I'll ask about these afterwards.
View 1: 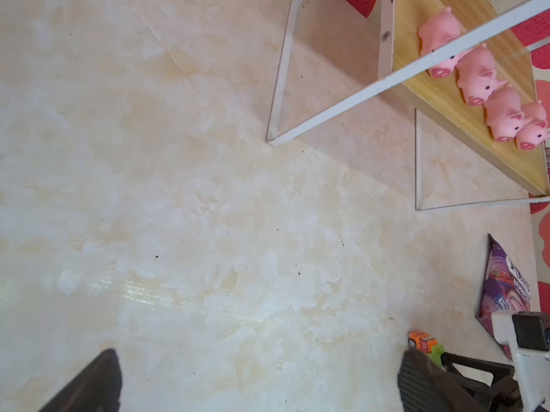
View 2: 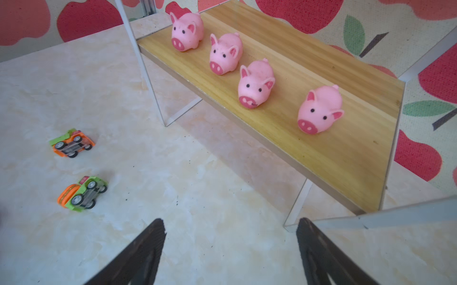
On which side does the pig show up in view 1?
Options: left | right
right
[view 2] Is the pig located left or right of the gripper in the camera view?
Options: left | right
right
